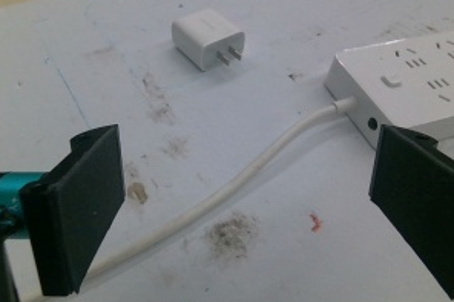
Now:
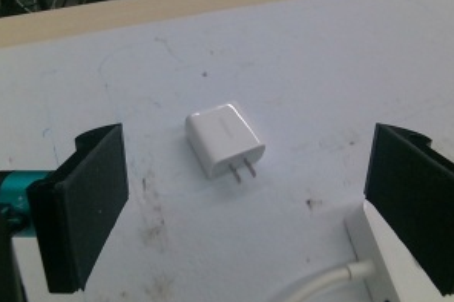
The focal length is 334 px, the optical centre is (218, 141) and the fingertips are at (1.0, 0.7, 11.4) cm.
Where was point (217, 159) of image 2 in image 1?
[204, 45]
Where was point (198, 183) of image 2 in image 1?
[192, 75]
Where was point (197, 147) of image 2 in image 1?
[185, 49]
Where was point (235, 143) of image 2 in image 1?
[217, 32]
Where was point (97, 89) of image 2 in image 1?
[86, 26]
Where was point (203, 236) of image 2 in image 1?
[205, 109]
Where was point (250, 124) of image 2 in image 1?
[228, 21]
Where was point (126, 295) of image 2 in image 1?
[146, 156]
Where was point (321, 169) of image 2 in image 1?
[296, 54]
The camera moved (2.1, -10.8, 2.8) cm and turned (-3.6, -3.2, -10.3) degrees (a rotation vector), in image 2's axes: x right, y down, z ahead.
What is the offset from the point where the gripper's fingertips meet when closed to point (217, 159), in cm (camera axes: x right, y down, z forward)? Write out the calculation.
Match in image 1: (204, 45)
Lens distortion: small
Corrected for the turn = (204, 45) rotated by (3.6, 3.2, 10.3) degrees = (242, 23)
Disparity in y = 23 - 159 = -136 px
Pixels from centre = 23 - 141 = -118 px
Depth = (focal length · move down - pixels from centre · move ahead) / disparity = (334 · (-10.8) - (-118) · 2.8) / (-136) = (-3607.2 - (-330.4)) / (-136) = -3276.8 / (-136) = 24.1 cm
Right of the camera = (x - centre x) · depth / focal length = (217 - 218) · 24.1 / 334 = -0.1 cm
Down from the camera = (y - centre y) · depth / focal length = (159 - 141) · 24.1 / 334 = 1.3 cm
From the fingertips = (right, down, depth) - fingertips = (-0.1, 1.3, 24.1) - (1.0, 0.7, 11.4) = (-1.1, 0.6, 12.7) cm
Would the fingertips close on that exact spot? no
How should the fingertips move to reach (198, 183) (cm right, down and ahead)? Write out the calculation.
Match in image 1: (192, 75)
Lens distortion: small
Corrected for the turn = (192, 75) rotated by (3.6, 3.2, 10.3) degrees = (225, 51)
Disparity in y = 51 - 183 = -132 px
Pixels from centre = 51 - 141 = -90 px
Depth = (focal length · move down - pixels from centre · move ahead) / disparity = (334 · (-10.8) - (-90) · 2.8) / (-132) = (-3607.2 - (-252)) / (-132) = -3355.2 / (-132) = 25.4 cm
Right of the camera = (x - centre x) · depth / focal length = (198 - 218) · 25.4 / 334 = -1.5 cm
Down from the camera = (y - centre y) · depth / focal length = (183 - 141) · 25.4 / 334 = 3.2 cm
From the fingertips = (right, down, depth) - fingertips = (-1.5, 3.2, 25.4) - (1.0, 0.7, 11.4) = (-2.5, 2.5, 14.0) cm
Would the fingertips close on that exact spot? no
